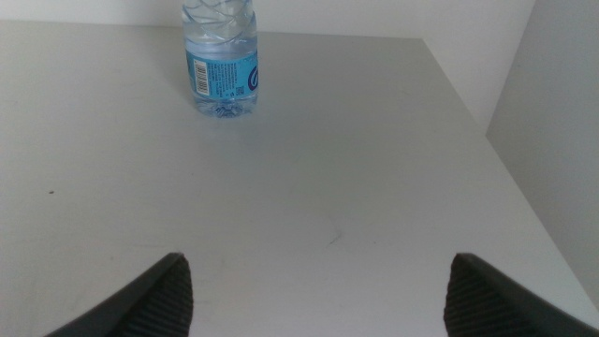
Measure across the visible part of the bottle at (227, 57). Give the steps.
Real size: about 6.4 cm
Opposite edges: (187, 59), (257, 57)
Apparent size = sqrt((257 - 187)^2 + (59 - 57)^2) = 70 px
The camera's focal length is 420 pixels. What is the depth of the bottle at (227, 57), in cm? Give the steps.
Depth = focal length * real size / apparent size = 420 * 6.4 / 70 = 38.4 cm
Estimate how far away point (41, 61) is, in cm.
50.2
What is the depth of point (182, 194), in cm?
33.0
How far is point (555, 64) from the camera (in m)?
0.55
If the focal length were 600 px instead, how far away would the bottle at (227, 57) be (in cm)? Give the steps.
Depth = focal length * real size / apparent size = 600 * 6.4 / 70 = 54.9 cm
